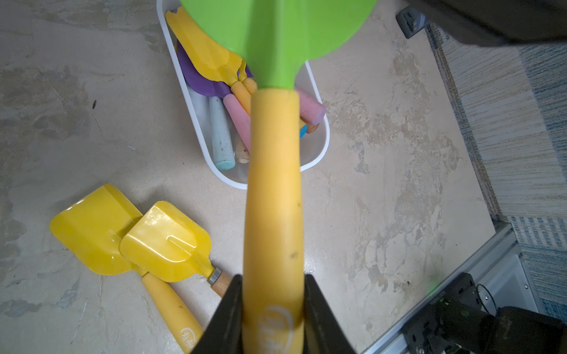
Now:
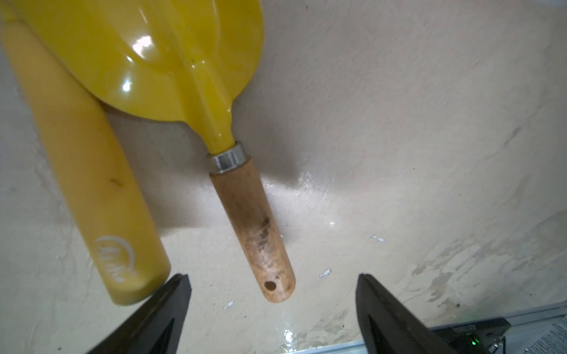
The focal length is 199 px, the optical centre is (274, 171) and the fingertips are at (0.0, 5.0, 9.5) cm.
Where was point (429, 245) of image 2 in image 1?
[342, 257]
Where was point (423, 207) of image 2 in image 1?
[318, 243]
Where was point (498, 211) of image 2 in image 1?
[362, 219]
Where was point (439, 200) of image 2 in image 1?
[323, 234]
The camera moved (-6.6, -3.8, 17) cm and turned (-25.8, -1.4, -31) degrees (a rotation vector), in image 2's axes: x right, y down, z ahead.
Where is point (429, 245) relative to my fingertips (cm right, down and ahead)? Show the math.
In image 1: (342, 257)
Lens distortion: small
Corrected for the turn = (342, 257) rotated by (25.8, 1.4, 31) degrees = (313, 188)
Parallax in x = 313 - 429 = -116 px
Pixels from centre = 313 - 274 = 39 px
Depth = (focal length · move right - pixels from centre · move ahead) / parallax = (199 · (-6.6) - 39 · 17) / (-116) = (-1313.4 - 663) / (-116) = -1976.4 / (-116) = 17.0 cm
Right of the camera ≈ 13.4 cm
Down from the camera ≈ 5.9 cm
From the fingertips = (right, down, depth) - fingertips = (13.4, 5.9, 17.0) - (0.0, 5.0, 9.5) = (13.4, 0.9, 7.5) cm
Would closing now pinch that exact spot? no
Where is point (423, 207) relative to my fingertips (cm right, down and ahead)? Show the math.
In image 1: (318, 243)
Lens distortion: small
Corrected for the turn = (318, 243) rotated by (25.8, 1.4, 31) degrees = (302, 167)
Parallax in x = 302 - 423 = -121 px
Pixels from centre = 302 - 274 = 28 px
Depth = (focal length · move right - pixels from centre · move ahead) / parallax = (199 · (-6.6) - 28 · 17) / (-121) = (-1313.4 - 476) / (-121) = -1789.4 / (-121) = 14.8 cm
Right of the camera ≈ 11.2 cm
Down from the camera ≈ 2.5 cm
From the fingertips = (right, down, depth) - fingertips = (11.2, 2.5, 14.8) - (0.0, 5.0, 9.5) = (11.2, -2.5, 5.3) cm
Would closing now pinch that exact spot? no
